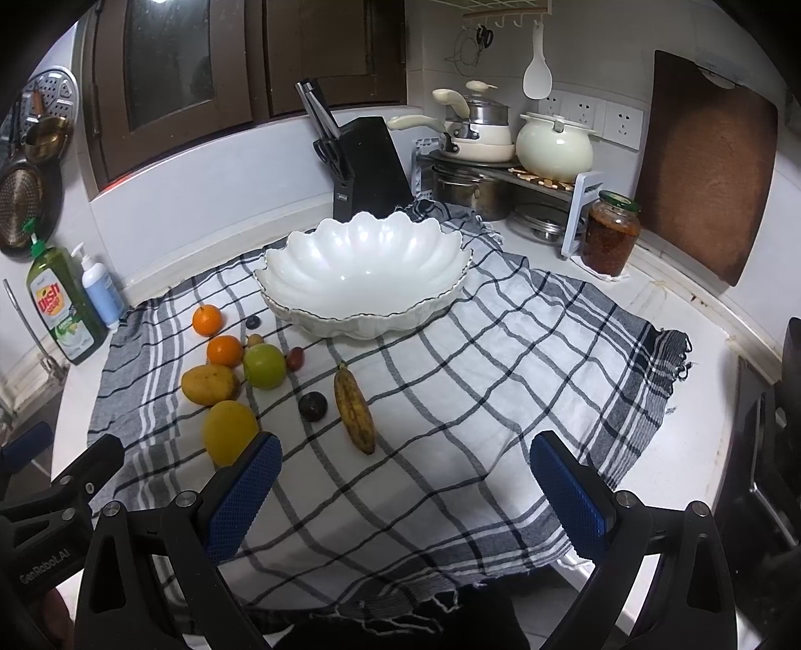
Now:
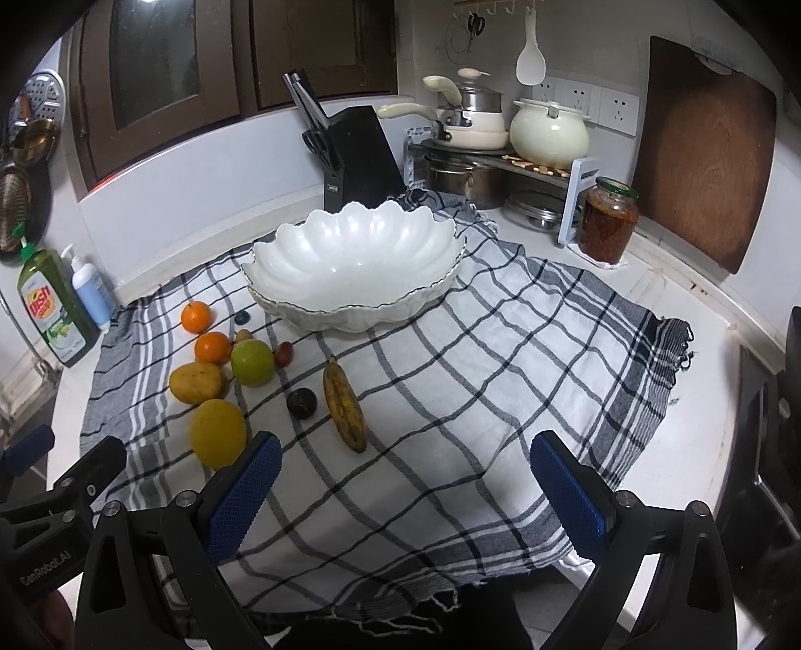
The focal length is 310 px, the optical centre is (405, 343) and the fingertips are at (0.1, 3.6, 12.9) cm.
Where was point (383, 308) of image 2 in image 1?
[393, 317]
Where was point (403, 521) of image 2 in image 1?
[408, 521]
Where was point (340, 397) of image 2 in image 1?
[350, 401]
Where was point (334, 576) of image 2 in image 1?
[339, 574]
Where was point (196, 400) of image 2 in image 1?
[209, 401]
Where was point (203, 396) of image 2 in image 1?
[215, 397]
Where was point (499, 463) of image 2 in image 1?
[501, 466]
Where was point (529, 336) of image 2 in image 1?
[531, 346]
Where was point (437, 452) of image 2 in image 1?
[443, 455]
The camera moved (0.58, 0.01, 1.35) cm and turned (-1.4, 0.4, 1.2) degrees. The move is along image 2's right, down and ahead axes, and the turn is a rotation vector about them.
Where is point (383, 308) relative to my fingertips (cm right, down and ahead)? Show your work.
Same point in image 1: (393, 317)
Lens distortion: small
Without the rotation = (393, 317) rotated by (1.4, -0.4, -1.2) degrees = (390, 310)
Disparity in x = 390 − 383 = 7 px, too small to triangulate
Depth by eye ≈ 28.8 cm
Right of the camera = (x − centre x) × depth ÷ focal length = (383 − 405) × 28.8 ÷ 310 = -2.0 cm
Down from the camera = (y − centre y) × depth ÷ focal length = (308 − 343) × 28.8 ÷ 310 = -3.3 cm
From the fingertips = (right, down, depth) − fingertips = (-2.0, -3.3, 28.8) − (0.1, 3.6, 12.9) = (-2.1, -6.9, 15.9) cm
Between the fingers? no
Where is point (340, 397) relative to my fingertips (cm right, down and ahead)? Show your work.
Same point in image 1: (350, 401)
Lens distortion: small
Without the rotation = (350, 401) rotated by (1.4, -0.4, -1.2) degrees = (349, 394)
Disparity in x = 349 − 340 = 9 px, too small to triangulate
Depth by eye ≈ 25.6 cm
Right of the camera ≈ -5.5 cm
Down from the camera ≈ 4.6 cm
From the fingertips = (right, down, depth) − fingertips = (-5.5, 4.6, 25.6) − (0.1, 3.6, 12.9) = (-5.6, 1.0, 12.7) cm
Between the fingers? no
